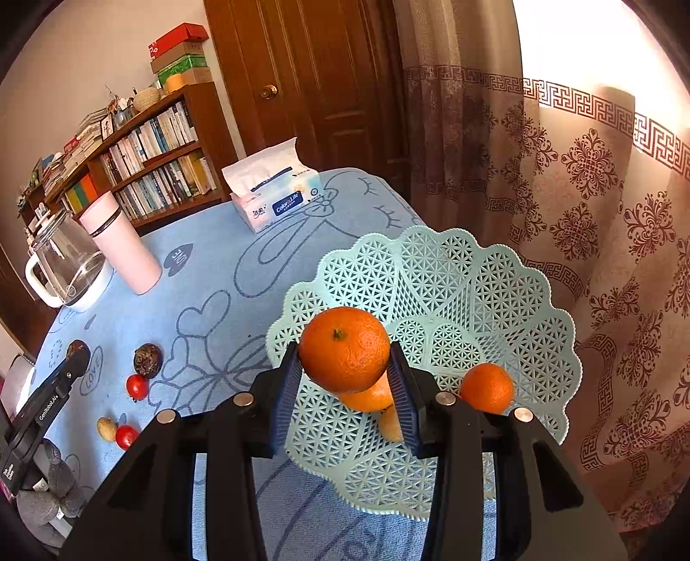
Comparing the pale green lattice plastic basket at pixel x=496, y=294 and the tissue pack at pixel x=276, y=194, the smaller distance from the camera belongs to the pale green lattice plastic basket.
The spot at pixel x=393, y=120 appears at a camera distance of 1007 mm.
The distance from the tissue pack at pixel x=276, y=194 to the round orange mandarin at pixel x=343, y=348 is 309 mm.
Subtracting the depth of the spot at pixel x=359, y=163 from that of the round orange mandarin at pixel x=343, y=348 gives -1059 mm.
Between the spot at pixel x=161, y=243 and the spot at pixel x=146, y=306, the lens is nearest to the spot at pixel x=146, y=306.
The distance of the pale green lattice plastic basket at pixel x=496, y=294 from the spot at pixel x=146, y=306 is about 423 mm.
